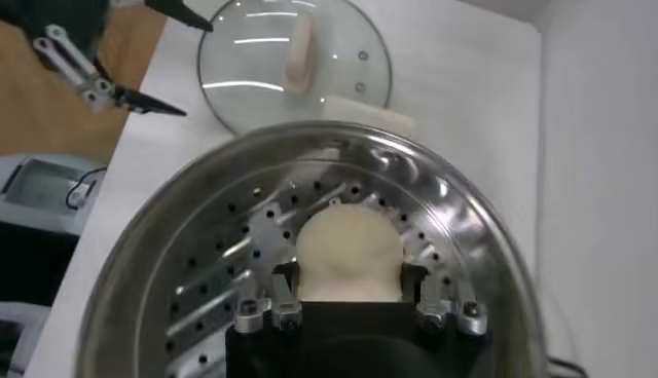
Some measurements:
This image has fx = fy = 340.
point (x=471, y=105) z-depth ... 524 millimeters
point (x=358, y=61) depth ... 505 millimeters
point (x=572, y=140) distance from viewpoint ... 473 millimeters
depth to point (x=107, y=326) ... 203 millimeters
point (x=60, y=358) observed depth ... 366 millimeters
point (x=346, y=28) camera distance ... 520 millimeters
